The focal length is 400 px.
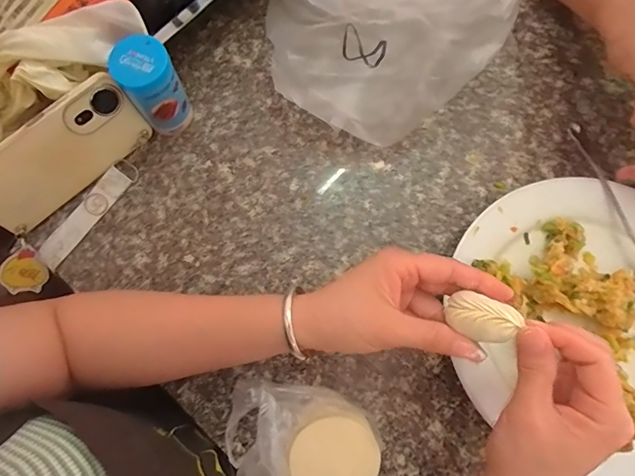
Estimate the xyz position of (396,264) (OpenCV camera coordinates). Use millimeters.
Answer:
(52, 18, 272)

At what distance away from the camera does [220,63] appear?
16.81 inches

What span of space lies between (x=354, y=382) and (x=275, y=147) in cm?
23.8

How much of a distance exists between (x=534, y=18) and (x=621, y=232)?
24.3 centimetres

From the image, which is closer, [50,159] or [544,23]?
[50,159]

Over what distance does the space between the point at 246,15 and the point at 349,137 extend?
18.5 centimetres

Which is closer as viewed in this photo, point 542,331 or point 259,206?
point 542,331

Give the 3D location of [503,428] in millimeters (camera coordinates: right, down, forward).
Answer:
(115, 118, 258)

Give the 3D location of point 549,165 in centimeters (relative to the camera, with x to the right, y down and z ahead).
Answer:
(22.6, -7.2, 41.2)

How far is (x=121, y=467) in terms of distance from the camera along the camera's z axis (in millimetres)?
229

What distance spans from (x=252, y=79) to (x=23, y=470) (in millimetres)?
374

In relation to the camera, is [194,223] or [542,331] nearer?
[542,331]

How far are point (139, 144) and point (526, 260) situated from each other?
38.5 cm

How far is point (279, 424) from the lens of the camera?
314mm

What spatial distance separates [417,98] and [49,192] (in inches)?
14.31

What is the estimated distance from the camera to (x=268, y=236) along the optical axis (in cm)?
38.5

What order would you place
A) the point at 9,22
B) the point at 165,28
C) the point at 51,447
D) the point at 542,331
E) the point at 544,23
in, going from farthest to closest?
the point at 544,23
the point at 165,28
the point at 9,22
the point at 542,331
the point at 51,447

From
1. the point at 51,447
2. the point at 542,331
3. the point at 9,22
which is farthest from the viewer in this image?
the point at 9,22

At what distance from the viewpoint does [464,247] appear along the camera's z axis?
1.203 feet

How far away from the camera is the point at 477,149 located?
41.4cm

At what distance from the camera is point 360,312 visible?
27.0 cm

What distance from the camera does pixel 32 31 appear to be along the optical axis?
30.9 cm

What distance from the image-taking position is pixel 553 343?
9.99 inches
